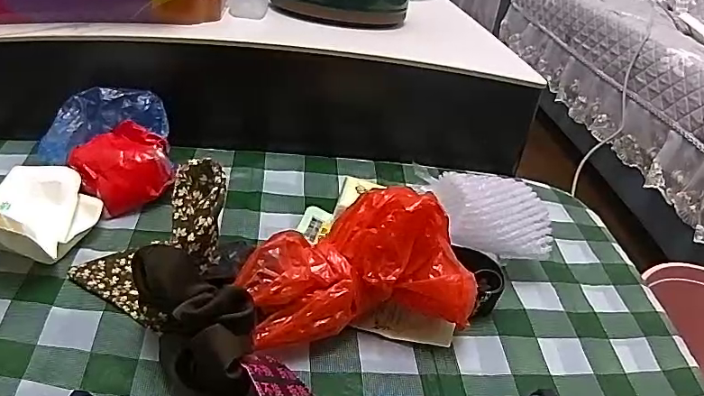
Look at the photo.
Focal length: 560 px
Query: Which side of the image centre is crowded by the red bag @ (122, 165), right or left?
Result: left
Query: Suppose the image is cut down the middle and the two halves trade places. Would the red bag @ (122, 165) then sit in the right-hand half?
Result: yes
